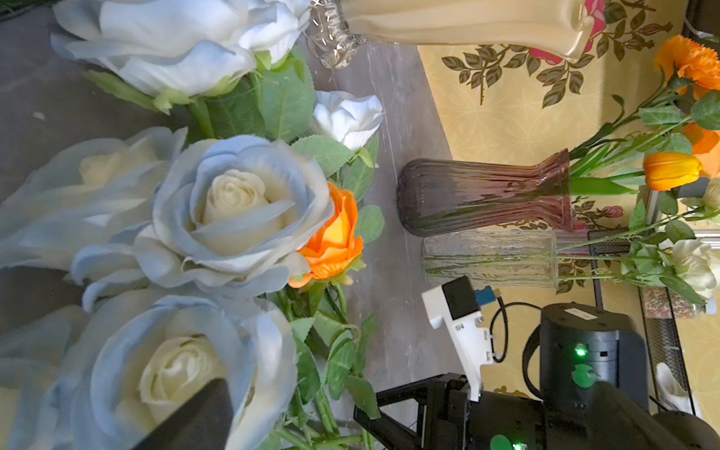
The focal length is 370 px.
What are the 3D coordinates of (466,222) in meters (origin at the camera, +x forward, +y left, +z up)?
(0.475, -0.143, 0.004)

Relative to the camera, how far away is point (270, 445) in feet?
0.86

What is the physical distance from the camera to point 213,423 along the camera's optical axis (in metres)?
0.10

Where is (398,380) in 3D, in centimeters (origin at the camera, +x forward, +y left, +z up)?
(49.1, -5.3, -18.6)

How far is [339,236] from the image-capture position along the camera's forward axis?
0.715 ft

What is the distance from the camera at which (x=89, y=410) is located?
0.14 meters

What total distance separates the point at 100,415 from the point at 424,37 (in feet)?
0.98

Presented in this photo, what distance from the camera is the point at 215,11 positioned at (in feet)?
0.50

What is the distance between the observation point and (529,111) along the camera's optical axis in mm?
655

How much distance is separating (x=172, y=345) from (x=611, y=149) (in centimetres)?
42.7

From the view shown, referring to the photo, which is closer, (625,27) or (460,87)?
(625,27)

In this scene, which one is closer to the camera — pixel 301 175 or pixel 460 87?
pixel 301 175

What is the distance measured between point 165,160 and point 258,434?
112 mm

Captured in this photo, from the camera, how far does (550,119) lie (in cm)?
65.7

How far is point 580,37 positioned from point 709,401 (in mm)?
772

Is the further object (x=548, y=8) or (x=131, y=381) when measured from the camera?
(x=548, y=8)

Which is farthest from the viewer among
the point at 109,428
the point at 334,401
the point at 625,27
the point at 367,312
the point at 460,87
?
the point at 460,87

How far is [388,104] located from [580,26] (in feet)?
0.95

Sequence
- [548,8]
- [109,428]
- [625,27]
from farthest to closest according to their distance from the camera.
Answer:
[625,27] → [548,8] → [109,428]

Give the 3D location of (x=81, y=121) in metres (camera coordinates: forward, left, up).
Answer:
(0.184, 0.128, 0.046)

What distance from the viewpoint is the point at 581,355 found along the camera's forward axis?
9.79 inches

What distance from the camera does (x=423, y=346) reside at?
579 mm

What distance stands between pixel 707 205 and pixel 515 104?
1.096 feet
